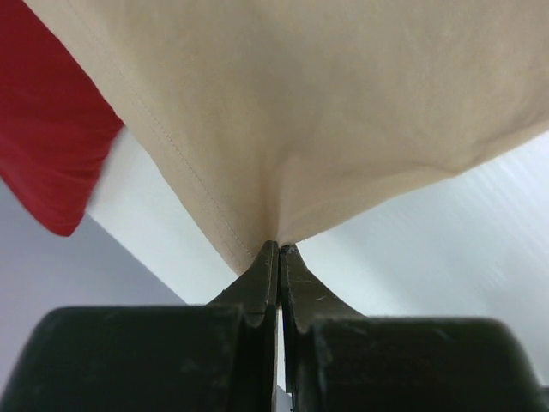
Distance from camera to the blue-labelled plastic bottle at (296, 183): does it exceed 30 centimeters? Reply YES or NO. Not in the image.
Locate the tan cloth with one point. (326, 103)
